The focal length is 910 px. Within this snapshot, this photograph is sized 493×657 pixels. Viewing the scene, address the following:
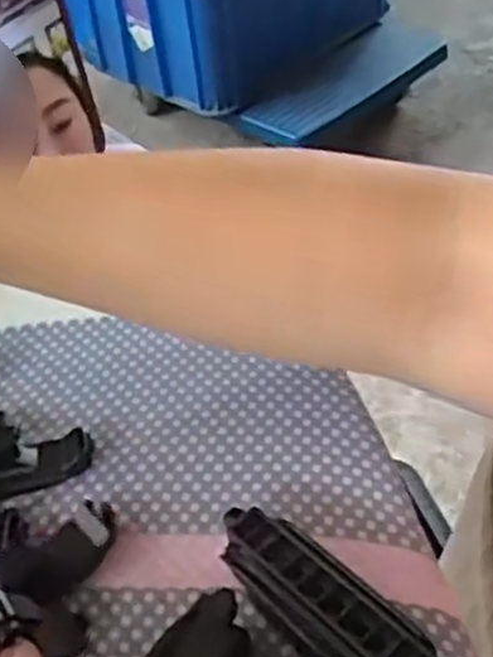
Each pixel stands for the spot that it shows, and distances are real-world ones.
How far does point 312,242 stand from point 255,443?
0.077 meters

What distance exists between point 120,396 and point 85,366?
0.077 ft

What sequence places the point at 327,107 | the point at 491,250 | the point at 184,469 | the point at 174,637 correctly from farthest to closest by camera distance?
the point at 327,107
the point at 184,469
the point at 491,250
the point at 174,637

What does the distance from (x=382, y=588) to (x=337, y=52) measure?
1.773 m

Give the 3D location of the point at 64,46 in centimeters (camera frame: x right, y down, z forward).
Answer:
(-9.0, -14.0, 43.6)

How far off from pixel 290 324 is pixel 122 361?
8.2 centimetres

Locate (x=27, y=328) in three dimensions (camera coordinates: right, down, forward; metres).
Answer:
(-0.093, 0.000, 0.386)

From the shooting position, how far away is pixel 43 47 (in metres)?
0.425

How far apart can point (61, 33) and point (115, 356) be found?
0.558 ft

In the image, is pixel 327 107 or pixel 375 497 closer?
pixel 375 497

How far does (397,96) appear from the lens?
2.040 meters

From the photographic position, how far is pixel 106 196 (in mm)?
307

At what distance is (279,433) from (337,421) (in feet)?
0.070

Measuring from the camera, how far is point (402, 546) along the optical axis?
30.4 centimetres

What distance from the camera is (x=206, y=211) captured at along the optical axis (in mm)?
304

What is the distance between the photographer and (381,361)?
0.322 meters

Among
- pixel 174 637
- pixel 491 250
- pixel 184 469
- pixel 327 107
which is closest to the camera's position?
pixel 174 637

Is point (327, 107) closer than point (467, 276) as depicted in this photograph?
No

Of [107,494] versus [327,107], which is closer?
[107,494]

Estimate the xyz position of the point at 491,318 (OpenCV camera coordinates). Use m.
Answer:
(0.078, -0.004, 0.298)

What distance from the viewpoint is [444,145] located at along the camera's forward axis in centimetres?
196.1

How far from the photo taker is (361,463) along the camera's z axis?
32.6cm

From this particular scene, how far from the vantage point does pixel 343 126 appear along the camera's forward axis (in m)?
2.022
